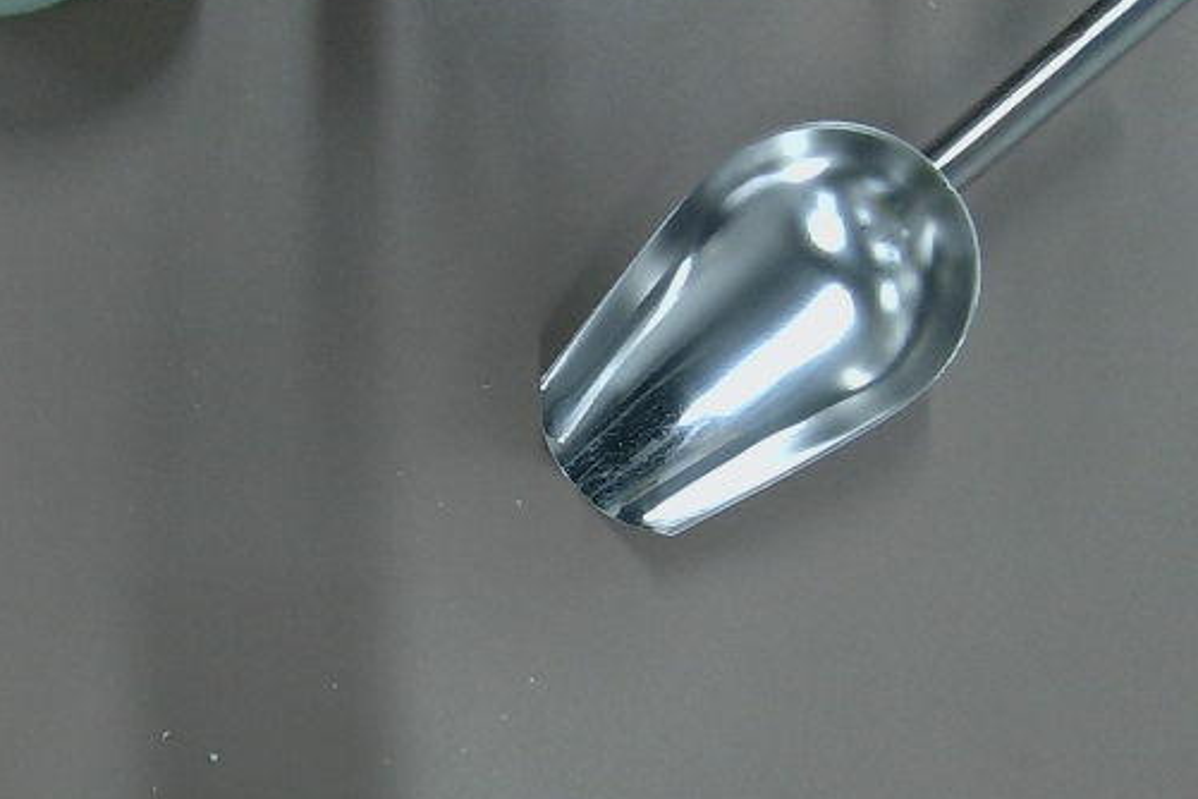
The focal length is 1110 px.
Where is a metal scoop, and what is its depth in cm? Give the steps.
Position in the image: (771, 331)
Edge pixels: (830, 123), (958, 348)
Apparent size = sqrt((958 - 830)^2 + (348 - 123)^2) = 259 px
Real size ≈ 8.1 cm
Depth = focal length * real size / apparent size = 1110 * 8.1 / 259 = 34.7 cm
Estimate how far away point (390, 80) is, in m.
0.398
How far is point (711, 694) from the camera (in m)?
0.391
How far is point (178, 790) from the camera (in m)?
0.403
